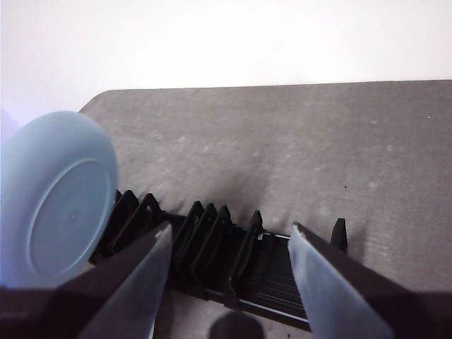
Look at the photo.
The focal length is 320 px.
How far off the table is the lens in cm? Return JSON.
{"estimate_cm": 41.7}
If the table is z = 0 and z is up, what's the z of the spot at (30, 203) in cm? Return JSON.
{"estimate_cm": 24.2}
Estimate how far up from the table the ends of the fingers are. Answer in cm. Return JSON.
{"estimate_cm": 31.2}
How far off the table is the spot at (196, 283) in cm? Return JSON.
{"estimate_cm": 3.7}
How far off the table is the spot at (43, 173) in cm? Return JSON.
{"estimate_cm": 25.2}
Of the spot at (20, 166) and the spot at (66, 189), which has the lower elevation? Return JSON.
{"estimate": "spot at (66, 189)"}
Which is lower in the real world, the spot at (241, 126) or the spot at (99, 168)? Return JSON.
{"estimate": "spot at (241, 126)"}
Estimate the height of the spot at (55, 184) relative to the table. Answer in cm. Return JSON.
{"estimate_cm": 23.3}
